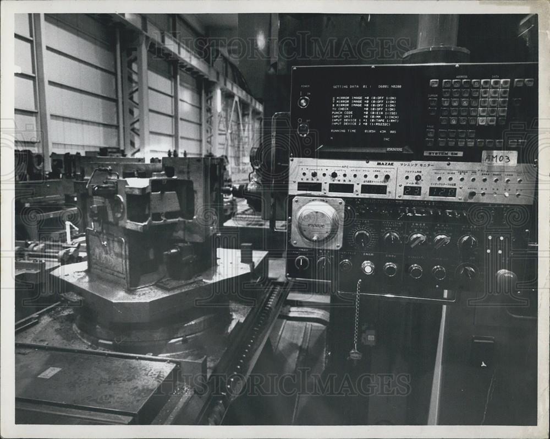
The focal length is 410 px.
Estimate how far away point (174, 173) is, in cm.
118.0
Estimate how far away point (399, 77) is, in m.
0.71
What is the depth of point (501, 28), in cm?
78.5
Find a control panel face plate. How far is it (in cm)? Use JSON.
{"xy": [413, 175], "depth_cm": 73.0}
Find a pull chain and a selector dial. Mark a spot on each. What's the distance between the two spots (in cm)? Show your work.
Pull chain: at (356, 327), depth: about 83.9 cm
Selector dial: at (318, 222), depth: about 75.3 cm
Difference in the image plane: about 23.2 cm
Depth difference = 83.9 - 75.3 = 8.6 cm
Total distance = sqrt(difference in the image plane^2 + depth difference^2) = sqrt(23.2^2 + 8.6^2) = 24.7 cm
